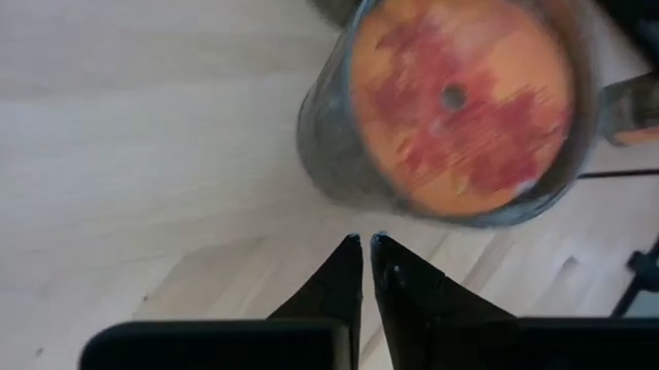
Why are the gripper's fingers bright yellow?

They aren't yellow; they're black.

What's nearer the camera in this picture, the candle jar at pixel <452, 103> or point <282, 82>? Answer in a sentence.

The candle jar at pixel <452, 103> and point <282, 82> differ in depth, and the closer of them is the candle jar at pixel <452, 103>.

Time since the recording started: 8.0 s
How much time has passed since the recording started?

8.0 s

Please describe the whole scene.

A round, greyish container with a mottled orange and red surface inside its rim sits on a light wooden surface. Black gripper fingers come in from the bottom edge with their tips close together. Some other blurry objects are partly visible along the right side.

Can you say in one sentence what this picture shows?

A blurry view from above a pale wooden surface shows a dark grey round container with an orange and red top, with black gripper fingers at the bottom edge.

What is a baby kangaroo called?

A joey.

